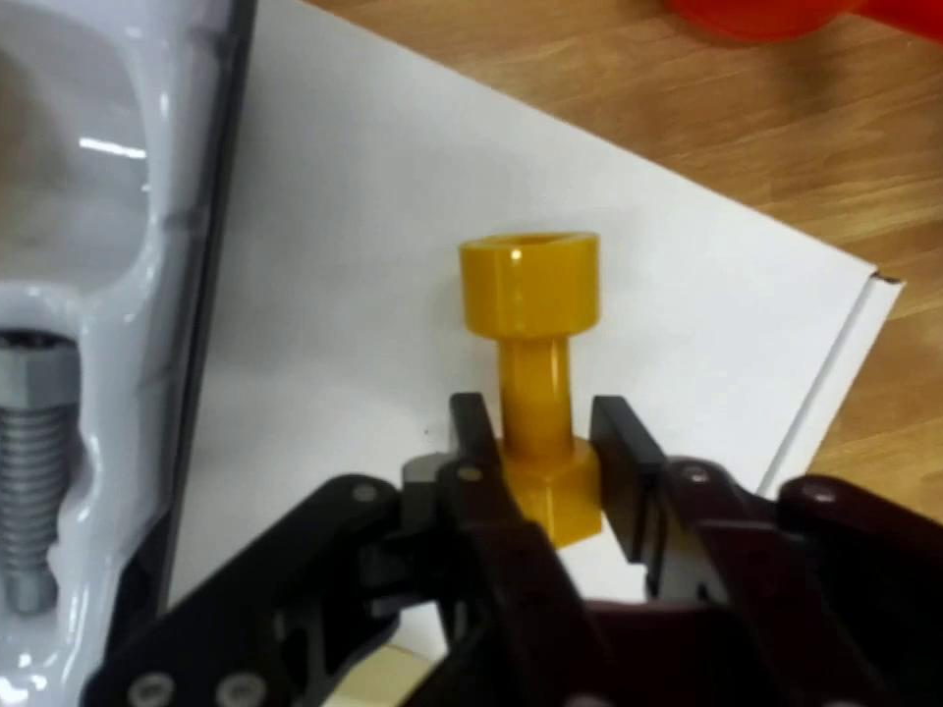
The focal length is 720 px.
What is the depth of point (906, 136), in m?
0.30
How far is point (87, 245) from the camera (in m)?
0.14
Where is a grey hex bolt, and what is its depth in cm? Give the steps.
Pixel: (28, 462)
Endpoints: (22, 329), (35, 614)
Span in pixels = sqrt((35 - 22)**2 + (614 - 329)**2) = 285 px
Actual span ~ 5.3 cm
Depth = focal length * actual span / span in pixels = 720 * 5.3 / 285 = 13.4 cm
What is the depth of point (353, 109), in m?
0.17
